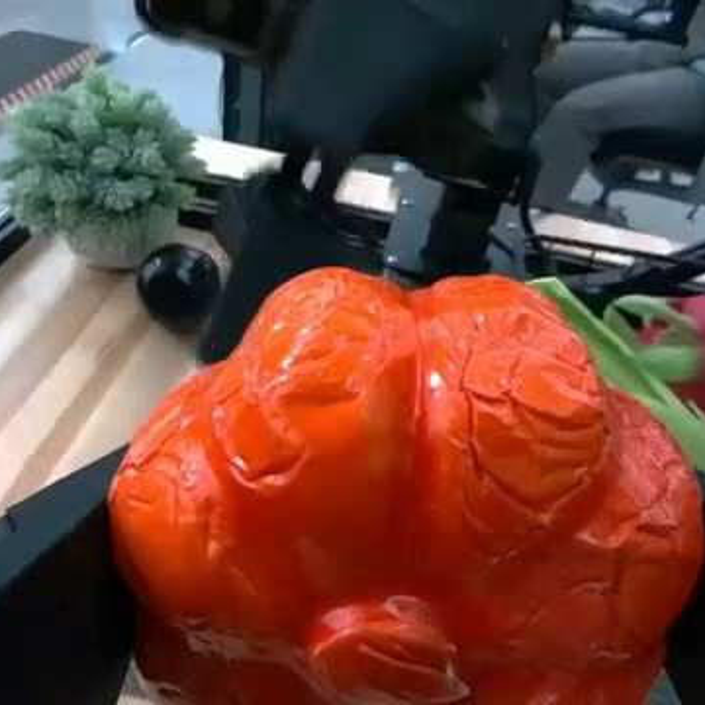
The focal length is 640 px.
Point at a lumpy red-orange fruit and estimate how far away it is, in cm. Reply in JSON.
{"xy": [418, 470], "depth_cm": 6.9}
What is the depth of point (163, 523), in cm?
7.2
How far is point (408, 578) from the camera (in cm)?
7.0
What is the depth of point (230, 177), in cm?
64.7
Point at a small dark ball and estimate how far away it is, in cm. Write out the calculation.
Pixel: (181, 284)
Opposite edges: (156, 318), (196, 249)
Size in the image = √((196 - 156)² + (318 - 249)²) = 80 px
True size ≈ 5.8 cm
Distance = focal length · true size / size in the image = 640 · 5.8 / 80 = 46.4 cm
